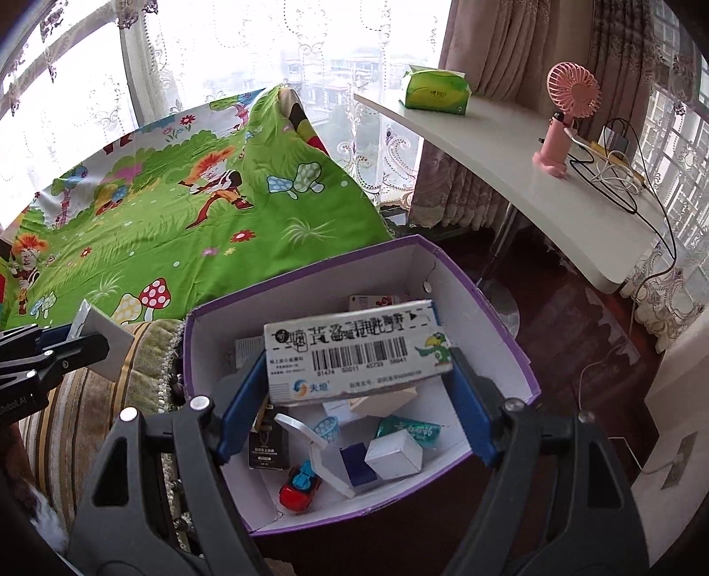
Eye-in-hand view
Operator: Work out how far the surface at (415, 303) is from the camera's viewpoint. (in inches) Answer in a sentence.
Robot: The surface at (415, 303) lies at roughly 4.4 inches from the camera.
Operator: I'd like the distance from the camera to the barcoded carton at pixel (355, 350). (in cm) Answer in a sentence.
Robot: In this image, the depth of the barcoded carton at pixel (355, 350) is roughly 10.2 centimeters.
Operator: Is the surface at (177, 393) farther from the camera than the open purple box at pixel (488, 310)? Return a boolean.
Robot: False
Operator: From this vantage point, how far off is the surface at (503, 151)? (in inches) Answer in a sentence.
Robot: The surface at (503, 151) appears at a camera distance of 13.8 inches.
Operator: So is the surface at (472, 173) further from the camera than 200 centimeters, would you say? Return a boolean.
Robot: False
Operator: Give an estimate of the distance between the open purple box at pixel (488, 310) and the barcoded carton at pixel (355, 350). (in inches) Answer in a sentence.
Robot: In the real scene, the open purple box at pixel (488, 310) and the barcoded carton at pixel (355, 350) are separated by 8.5 inches, point to point.
